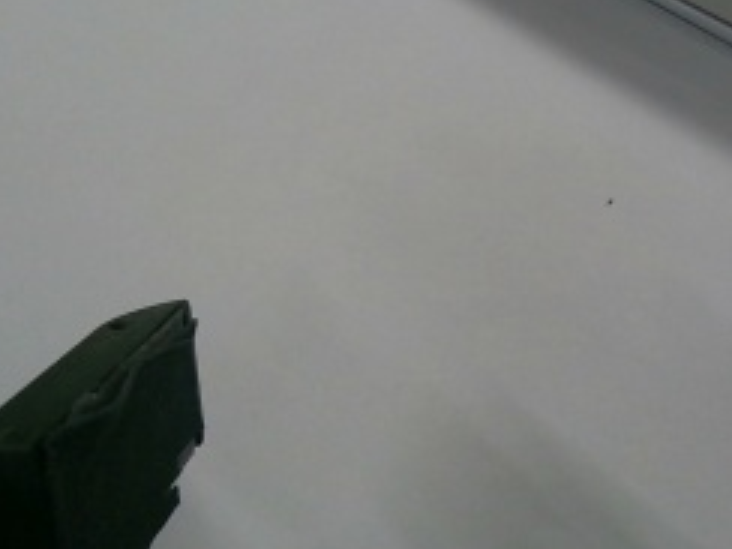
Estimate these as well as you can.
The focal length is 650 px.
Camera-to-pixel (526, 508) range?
Pixel (526, 508) sits about 5.2 inches away.

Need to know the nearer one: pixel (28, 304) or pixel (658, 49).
pixel (28, 304)

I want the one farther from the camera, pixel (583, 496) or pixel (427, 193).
Pixel (427, 193) is farther.

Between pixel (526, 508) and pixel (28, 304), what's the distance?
5.1 inches or so.

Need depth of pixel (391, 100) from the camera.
Roughly 7.8 inches from the viewpoint.

